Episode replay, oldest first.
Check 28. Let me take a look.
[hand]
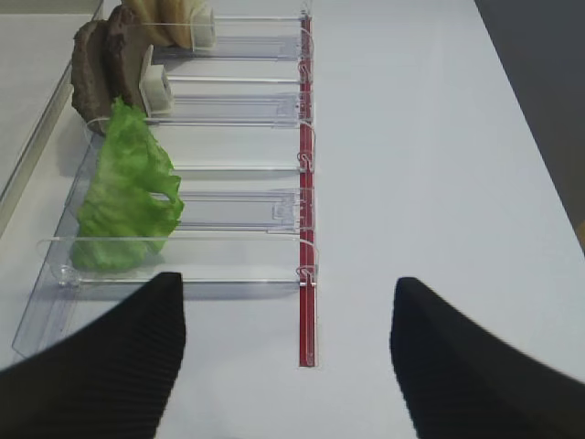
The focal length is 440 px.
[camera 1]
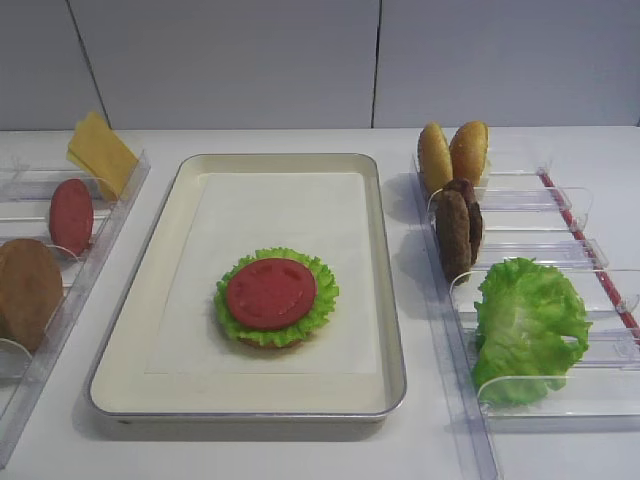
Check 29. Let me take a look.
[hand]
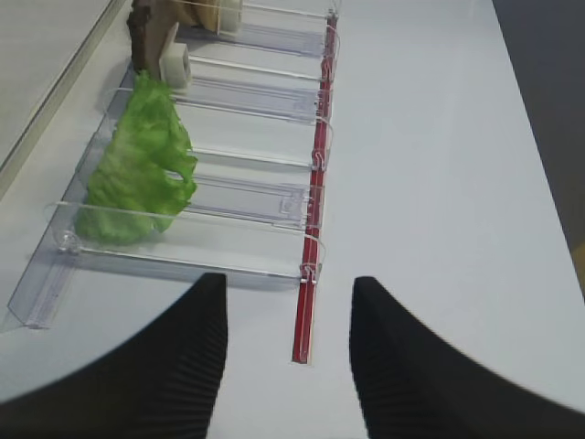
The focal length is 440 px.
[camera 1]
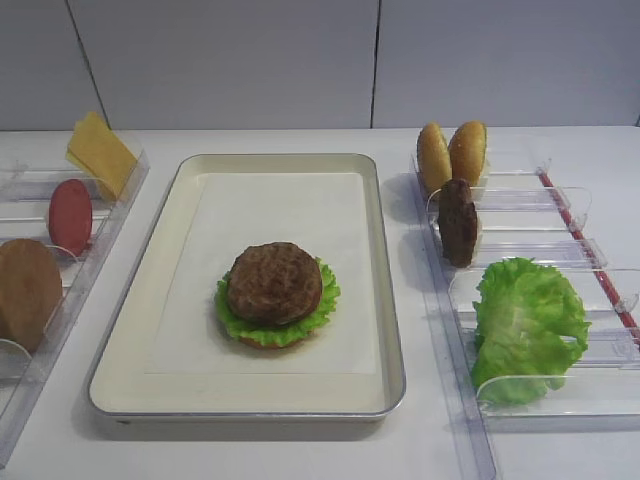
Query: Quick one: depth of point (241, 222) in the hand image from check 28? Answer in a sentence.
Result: Point (241, 222) in the hand image from check 28 sits 345 mm from the camera.
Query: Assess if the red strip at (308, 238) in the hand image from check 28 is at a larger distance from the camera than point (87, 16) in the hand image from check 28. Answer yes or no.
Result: no
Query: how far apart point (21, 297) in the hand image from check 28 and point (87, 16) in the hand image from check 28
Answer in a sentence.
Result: The real-world distance between point (21, 297) in the hand image from check 28 and point (87, 16) in the hand image from check 28 is approximately 345 mm.
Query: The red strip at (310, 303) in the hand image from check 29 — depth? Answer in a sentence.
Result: From where the picture was taken, the red strip at (310, 303) in the hand image from check 29 is about 304 mm away.
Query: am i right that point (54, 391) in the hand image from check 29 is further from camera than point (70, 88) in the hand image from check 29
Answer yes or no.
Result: no
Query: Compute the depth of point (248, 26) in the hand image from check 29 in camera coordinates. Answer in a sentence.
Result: The camera is separated from point (248, 26) in the hand image from check 29 by 487 mm.
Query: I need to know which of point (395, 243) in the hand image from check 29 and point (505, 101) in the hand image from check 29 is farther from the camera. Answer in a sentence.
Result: Comparing how far point (395, 243) in the hand image from check 29 and point (505, 101) in the hand image from check 29 are from the camera, the farther is point (505, 101) in the hand image from check 29.
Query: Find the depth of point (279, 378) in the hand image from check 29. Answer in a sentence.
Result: The distance between the camera and point (279, 378) in the hand image from check 29 comes out to 273 mm.
